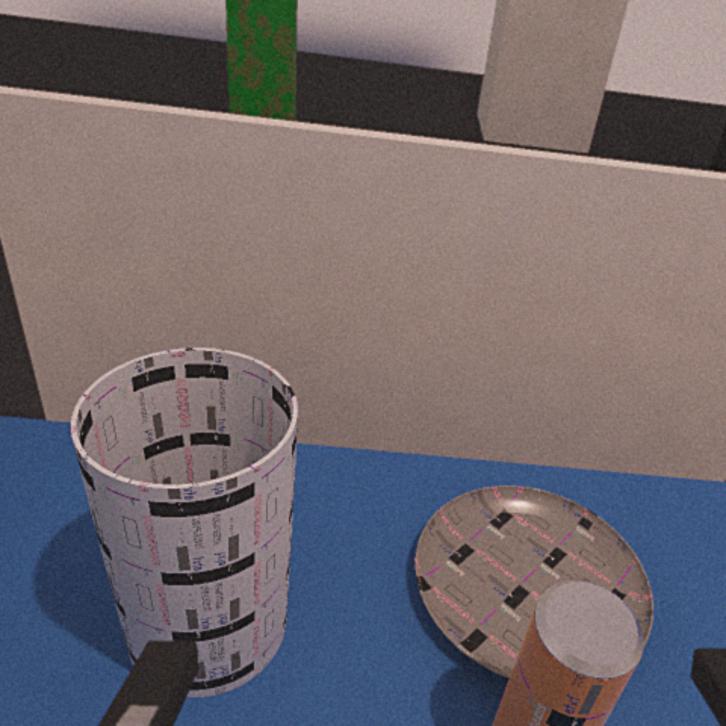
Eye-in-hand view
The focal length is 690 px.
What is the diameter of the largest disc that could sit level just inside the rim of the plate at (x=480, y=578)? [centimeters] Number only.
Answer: 16.9
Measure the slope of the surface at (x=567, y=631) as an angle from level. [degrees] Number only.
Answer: 0
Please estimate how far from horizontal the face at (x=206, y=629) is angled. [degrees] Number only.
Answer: 89
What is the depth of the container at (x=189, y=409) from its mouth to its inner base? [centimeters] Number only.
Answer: 17.7
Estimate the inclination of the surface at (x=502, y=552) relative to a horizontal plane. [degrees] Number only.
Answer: 0
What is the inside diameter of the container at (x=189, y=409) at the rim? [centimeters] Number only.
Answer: 10.4
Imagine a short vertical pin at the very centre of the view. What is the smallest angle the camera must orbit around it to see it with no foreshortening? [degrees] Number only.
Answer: 36
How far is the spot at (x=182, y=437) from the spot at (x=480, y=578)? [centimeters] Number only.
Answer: 23.5
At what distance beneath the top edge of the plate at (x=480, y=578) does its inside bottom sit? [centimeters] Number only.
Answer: 1.3
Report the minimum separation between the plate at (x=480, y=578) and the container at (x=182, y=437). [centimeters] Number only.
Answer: 8.9
